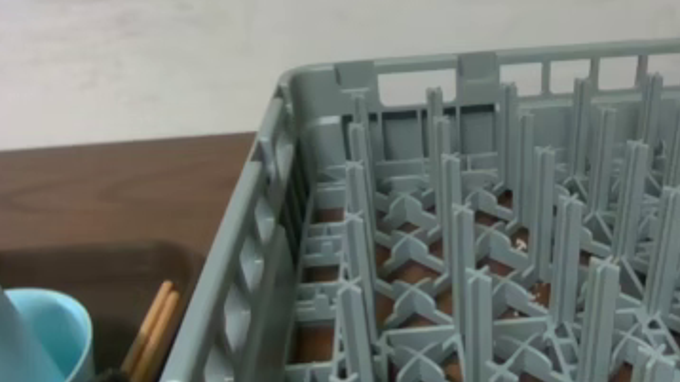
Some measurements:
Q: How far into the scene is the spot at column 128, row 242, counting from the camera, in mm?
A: 475
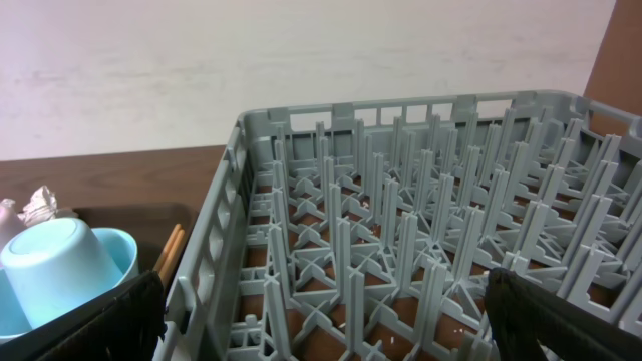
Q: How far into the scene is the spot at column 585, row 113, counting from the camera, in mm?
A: 443
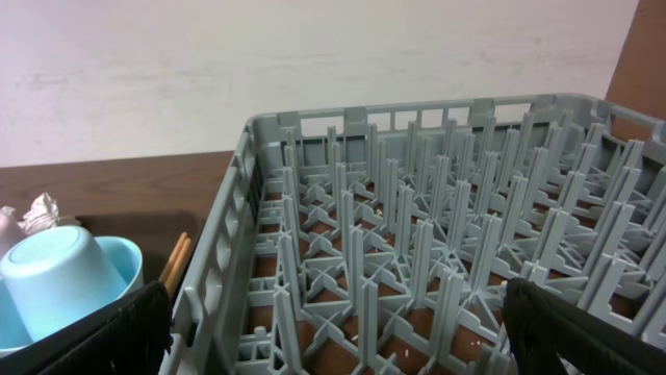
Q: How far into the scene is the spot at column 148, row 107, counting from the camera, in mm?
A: 564
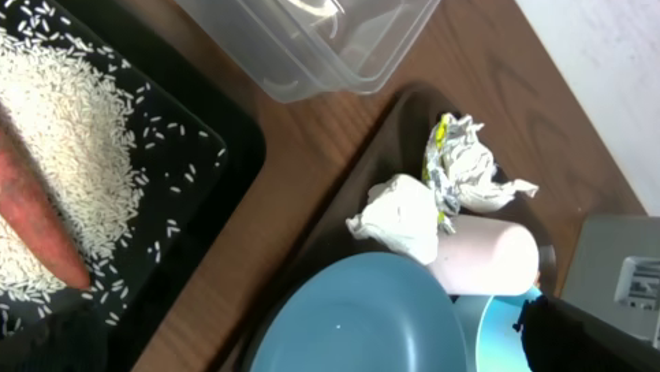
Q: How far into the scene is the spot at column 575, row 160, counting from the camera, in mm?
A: 599
